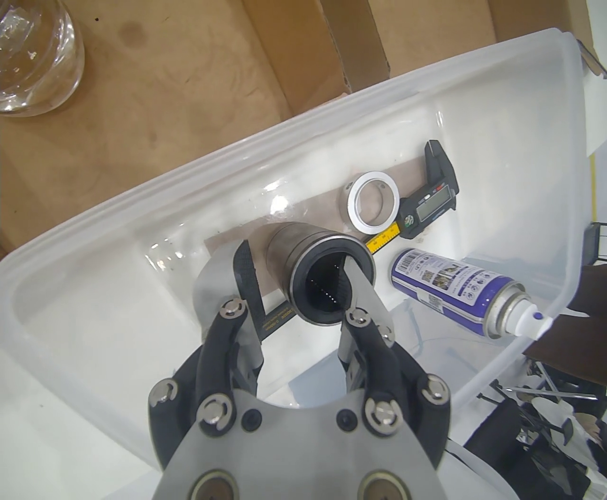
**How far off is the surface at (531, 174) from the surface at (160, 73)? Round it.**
0.40m

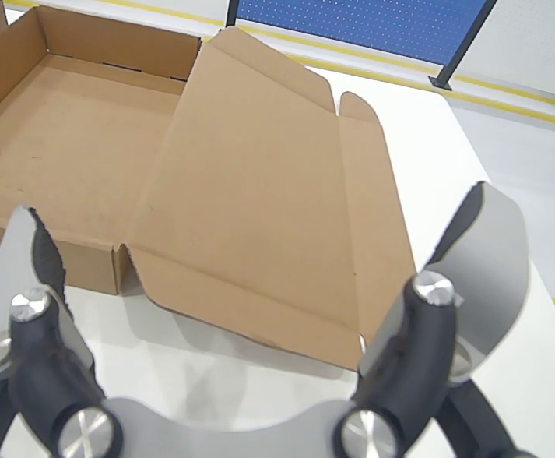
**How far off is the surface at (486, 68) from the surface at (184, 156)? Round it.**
2.81m

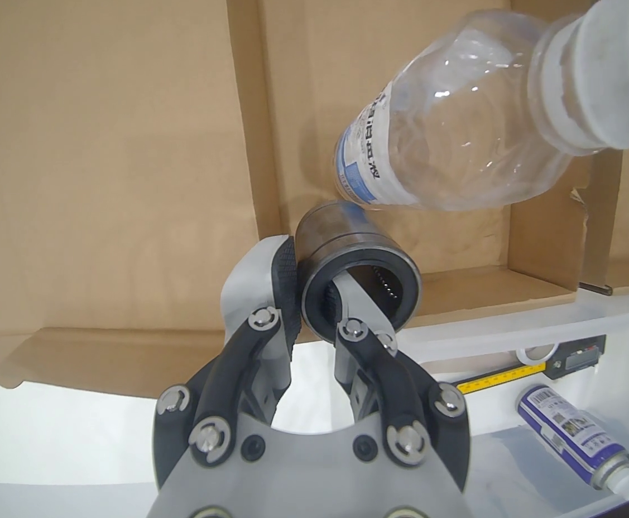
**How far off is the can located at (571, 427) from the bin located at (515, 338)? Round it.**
0.17m

